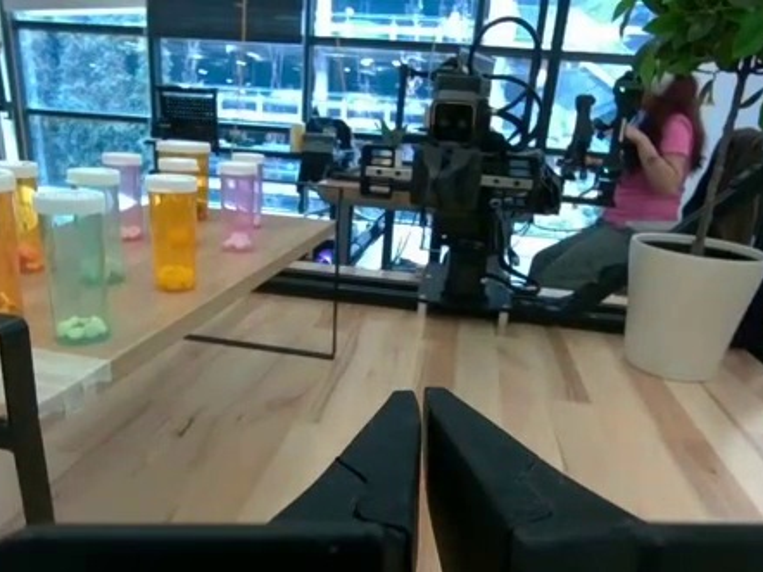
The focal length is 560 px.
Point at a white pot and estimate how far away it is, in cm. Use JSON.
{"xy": [693, 292], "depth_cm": 57.1}
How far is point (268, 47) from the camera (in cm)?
401.1
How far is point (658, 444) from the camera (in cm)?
47.5
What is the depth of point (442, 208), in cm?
55.6
